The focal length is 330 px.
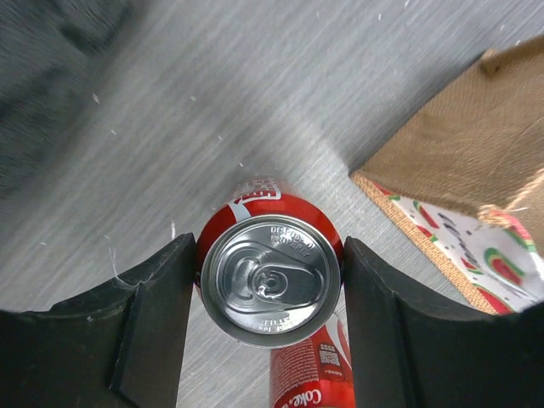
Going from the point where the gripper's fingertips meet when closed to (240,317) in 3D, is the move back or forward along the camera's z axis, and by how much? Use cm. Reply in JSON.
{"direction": "back", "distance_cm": 2.0}

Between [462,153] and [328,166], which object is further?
[328,166]

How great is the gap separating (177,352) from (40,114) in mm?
130

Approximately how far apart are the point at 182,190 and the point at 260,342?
171mm

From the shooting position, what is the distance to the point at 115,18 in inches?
6.88

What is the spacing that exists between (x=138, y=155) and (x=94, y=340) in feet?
0.745

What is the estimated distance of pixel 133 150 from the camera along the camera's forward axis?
265mm

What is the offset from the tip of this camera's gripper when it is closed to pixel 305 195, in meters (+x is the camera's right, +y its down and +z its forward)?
(0.030, -0.025, 0.124)

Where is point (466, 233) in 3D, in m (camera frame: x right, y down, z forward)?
(0.103, 0.015, 0.175)

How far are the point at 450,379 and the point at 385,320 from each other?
0.085ft

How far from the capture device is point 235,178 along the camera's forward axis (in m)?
0.270

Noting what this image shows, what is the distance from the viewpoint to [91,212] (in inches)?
10.82

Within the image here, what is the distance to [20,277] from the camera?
0.287 meters

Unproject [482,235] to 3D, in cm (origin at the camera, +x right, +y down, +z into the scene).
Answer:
(9.9, 1.4, 15.5)

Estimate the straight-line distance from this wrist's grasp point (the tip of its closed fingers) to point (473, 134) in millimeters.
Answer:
121

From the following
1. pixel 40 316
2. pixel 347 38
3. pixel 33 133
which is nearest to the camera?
pixel 40 316

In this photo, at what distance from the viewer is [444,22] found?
246mm

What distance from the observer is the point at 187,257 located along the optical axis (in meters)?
0.128

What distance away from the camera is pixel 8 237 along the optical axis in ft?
0.916

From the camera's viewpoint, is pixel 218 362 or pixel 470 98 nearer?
pixel 470 98

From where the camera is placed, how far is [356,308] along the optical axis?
0.373 feet

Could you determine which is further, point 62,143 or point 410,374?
point 62,143

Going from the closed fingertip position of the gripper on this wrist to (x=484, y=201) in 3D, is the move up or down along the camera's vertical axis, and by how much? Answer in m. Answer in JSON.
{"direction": "up", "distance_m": 0.018}

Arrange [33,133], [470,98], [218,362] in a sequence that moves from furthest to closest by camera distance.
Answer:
[218,362]
[470,98]
[33,133]

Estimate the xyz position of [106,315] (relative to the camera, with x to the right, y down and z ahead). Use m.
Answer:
(-0.033, 0.022, 0.066)

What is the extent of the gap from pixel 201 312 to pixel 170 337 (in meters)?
0.194

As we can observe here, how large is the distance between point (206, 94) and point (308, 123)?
82 millimetres
